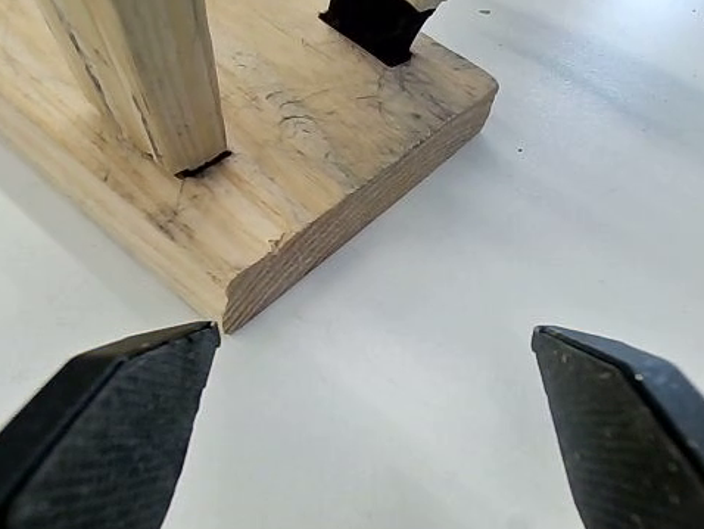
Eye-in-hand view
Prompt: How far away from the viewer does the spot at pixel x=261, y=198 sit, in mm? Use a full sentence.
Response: The spot at pixel x=261, y=198 is at a depth of 131 millimetres.

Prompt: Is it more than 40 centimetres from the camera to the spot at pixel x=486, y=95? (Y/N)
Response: N

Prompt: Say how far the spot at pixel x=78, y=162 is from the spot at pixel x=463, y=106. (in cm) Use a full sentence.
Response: The estimated distance from the spot at pixel x=463, y=106 to the spot at pixel x=78, y=162 is 12.6 centimetres.

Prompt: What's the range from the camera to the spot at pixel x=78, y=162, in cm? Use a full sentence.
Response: Relative to the camera, the spot at pixel x=78, y=162 sits at a depth of 13.2 centimetres.

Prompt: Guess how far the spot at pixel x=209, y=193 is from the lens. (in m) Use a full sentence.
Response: The spot at pixel x=209, y=193 has a depth from the camera of 0.130 metres.

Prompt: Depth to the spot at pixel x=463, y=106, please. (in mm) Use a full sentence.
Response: Measured from the camera, the spot at pixel x=463, y=106 is 172 millimetres away.

